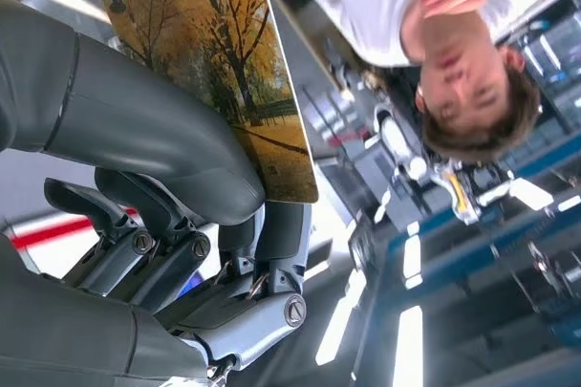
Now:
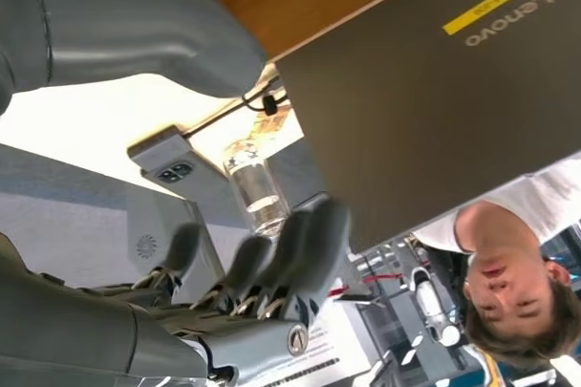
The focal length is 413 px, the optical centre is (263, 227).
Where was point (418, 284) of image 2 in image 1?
[381, 122]
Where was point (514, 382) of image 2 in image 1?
[478, 199]
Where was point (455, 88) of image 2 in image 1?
out of view
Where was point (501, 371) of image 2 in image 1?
[465, 190]
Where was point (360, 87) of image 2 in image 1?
out of view
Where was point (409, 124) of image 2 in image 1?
out of view
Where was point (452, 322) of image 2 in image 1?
[417, 153]
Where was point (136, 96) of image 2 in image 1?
out of view
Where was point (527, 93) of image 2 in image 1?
out of view
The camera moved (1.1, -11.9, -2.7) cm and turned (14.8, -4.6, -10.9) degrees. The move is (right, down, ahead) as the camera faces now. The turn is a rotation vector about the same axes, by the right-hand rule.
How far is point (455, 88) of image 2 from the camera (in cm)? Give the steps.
In image 1: out of view, so can't triangulate
Estimated depth ≈ 31.6 cm
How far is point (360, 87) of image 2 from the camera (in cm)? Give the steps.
In image 1: out of view, so can't triangulate
Estimated depth ≈ 36.0 cm
